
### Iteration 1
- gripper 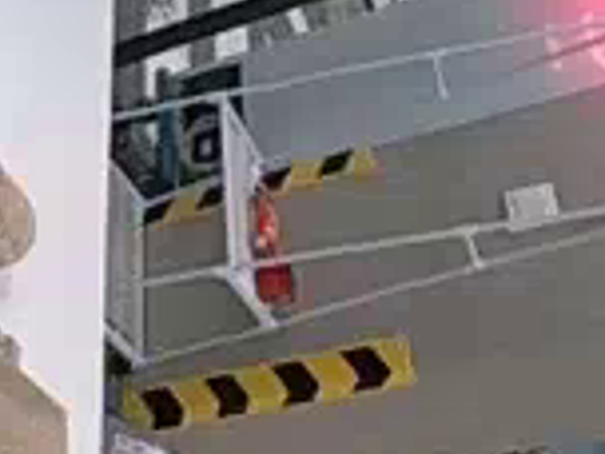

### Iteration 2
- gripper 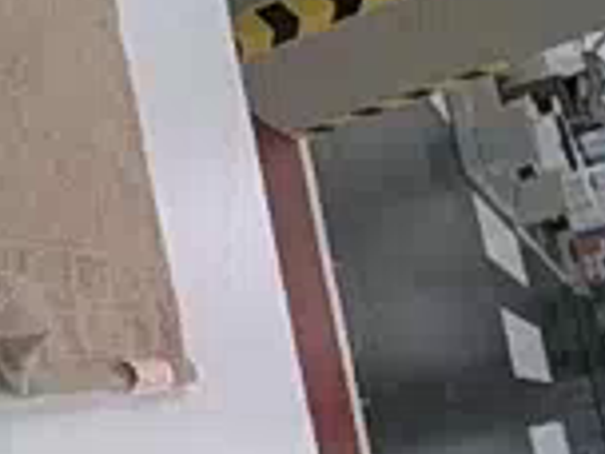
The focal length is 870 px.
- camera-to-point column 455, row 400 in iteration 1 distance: 2.30 m.

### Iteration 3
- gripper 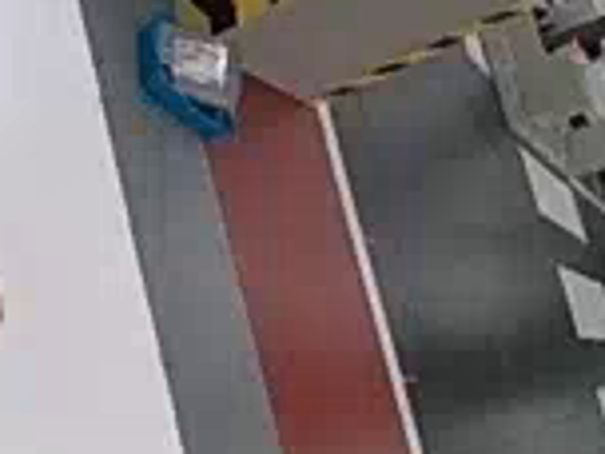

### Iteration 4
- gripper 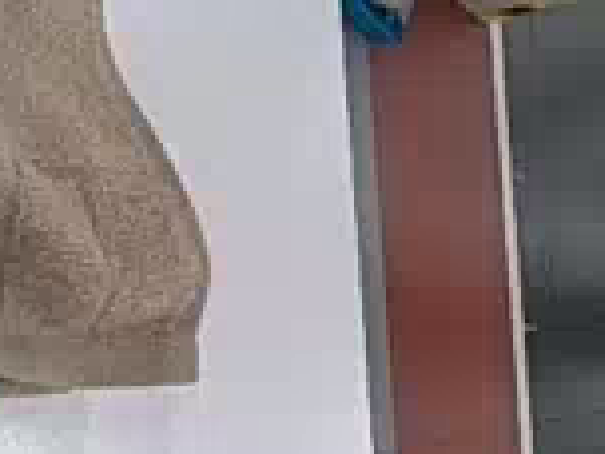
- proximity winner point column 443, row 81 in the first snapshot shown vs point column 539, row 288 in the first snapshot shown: Point column 539, row 288 in the first snapshot shown.
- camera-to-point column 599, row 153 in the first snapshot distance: 2.26 m.
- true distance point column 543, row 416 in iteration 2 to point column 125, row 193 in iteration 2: 7.12 m.
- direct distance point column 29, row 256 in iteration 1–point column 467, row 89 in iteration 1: 2.15 m.
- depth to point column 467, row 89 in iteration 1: 2.50 m.
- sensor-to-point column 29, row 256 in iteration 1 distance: 0.47 m.
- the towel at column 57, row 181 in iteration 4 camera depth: 0.23 m.
